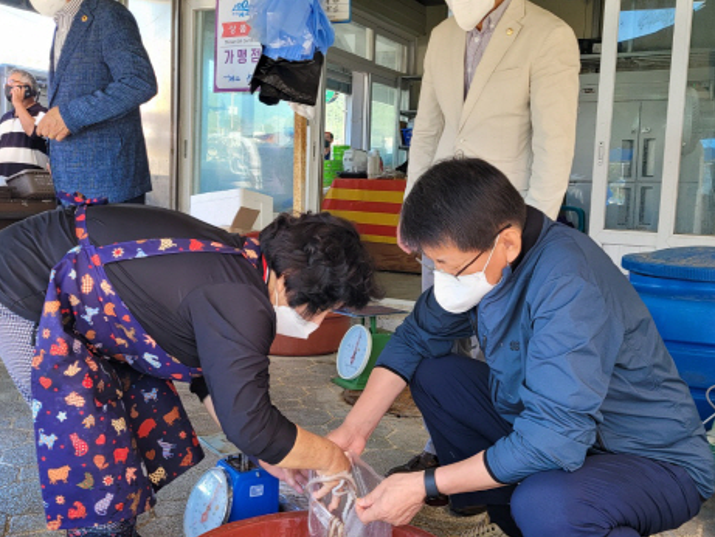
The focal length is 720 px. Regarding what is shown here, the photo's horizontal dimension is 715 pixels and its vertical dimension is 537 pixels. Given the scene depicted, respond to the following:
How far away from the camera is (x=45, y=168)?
5561mm

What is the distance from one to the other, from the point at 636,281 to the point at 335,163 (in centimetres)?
690

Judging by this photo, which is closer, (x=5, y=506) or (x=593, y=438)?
(x=593, y=438)

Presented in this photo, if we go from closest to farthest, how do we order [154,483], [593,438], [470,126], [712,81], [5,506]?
[593,438]
[154,483]
[5,506]
[470,126]
[712,81]

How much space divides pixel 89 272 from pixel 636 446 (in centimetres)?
122

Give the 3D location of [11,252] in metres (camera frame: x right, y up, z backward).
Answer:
(-0.82, 0.04, -1.67)

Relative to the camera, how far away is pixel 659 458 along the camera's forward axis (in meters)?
1.55

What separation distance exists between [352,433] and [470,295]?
52cm

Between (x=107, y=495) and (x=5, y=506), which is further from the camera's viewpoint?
(x=5, y=506)

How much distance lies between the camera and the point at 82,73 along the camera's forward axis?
2.70 metres

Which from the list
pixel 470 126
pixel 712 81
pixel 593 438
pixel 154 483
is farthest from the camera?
pixel 712 81

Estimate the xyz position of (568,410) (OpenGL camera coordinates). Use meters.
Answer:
(0.40, -0.27, -1.38)

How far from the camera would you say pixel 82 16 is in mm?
2685

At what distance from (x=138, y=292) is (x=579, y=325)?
88 centimetres

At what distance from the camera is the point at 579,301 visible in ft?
4.63

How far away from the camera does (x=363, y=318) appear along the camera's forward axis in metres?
4.03

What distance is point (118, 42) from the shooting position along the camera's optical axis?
2.71 metres

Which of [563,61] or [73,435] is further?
[563,61]

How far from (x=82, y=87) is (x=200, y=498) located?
1687 mm

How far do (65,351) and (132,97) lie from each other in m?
1.46

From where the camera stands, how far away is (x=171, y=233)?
1497 millimetres

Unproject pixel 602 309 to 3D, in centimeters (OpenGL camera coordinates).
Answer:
(48, -8, -143)

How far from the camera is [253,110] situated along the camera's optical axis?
5.77 meters
